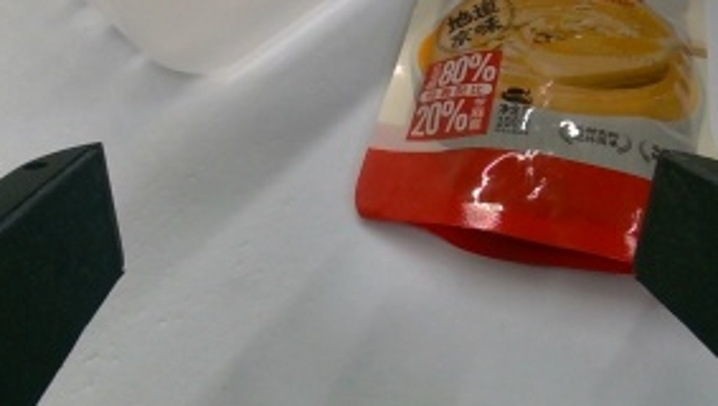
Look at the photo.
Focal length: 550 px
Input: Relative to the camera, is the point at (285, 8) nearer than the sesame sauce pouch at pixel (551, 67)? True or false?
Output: False.
